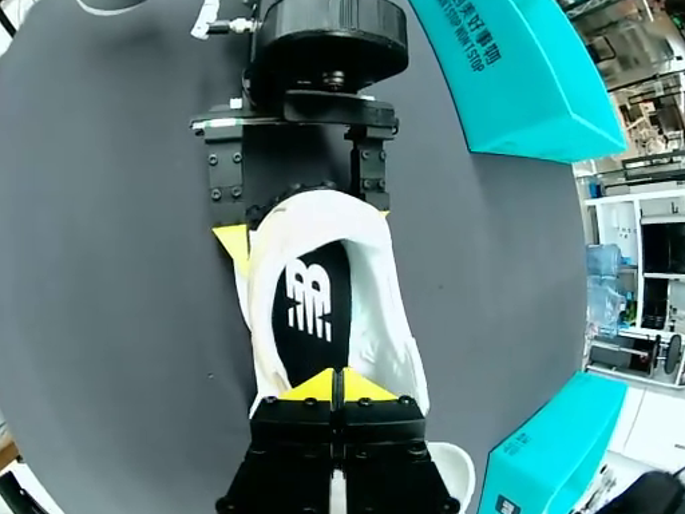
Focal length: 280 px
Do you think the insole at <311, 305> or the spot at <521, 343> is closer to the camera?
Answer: insole at <311, 305>
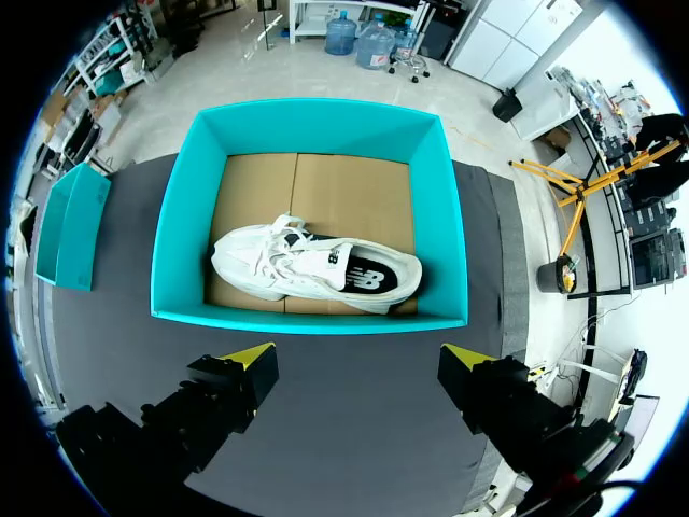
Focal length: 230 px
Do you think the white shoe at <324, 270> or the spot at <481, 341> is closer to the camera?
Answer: white shoe at <324, 270>
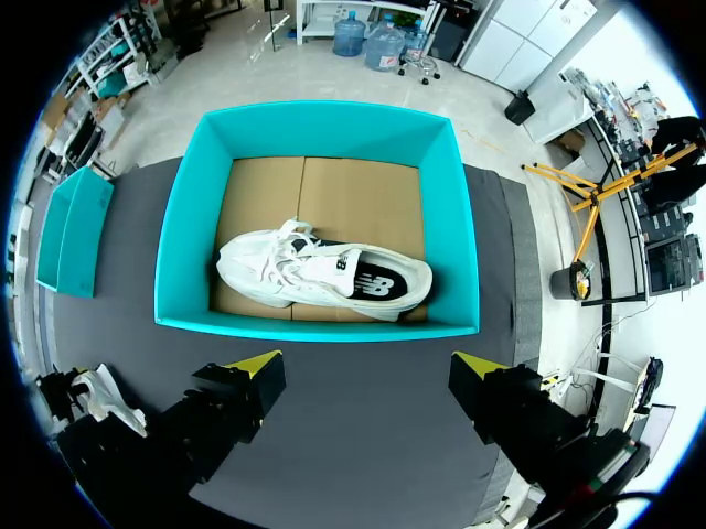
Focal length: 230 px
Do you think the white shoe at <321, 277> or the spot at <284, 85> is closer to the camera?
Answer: white shoe at <321, 277>
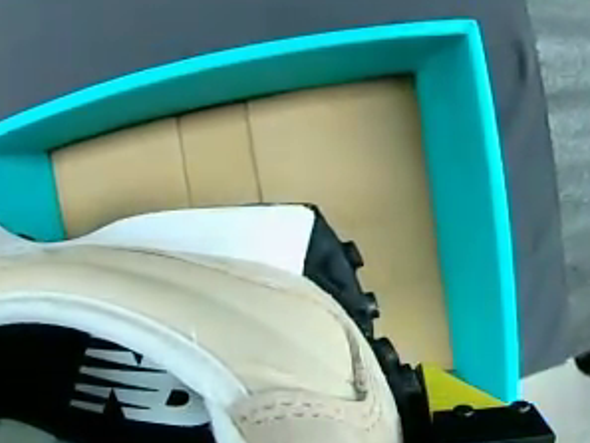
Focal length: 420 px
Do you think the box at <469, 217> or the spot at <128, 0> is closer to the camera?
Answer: box at <469, 217>
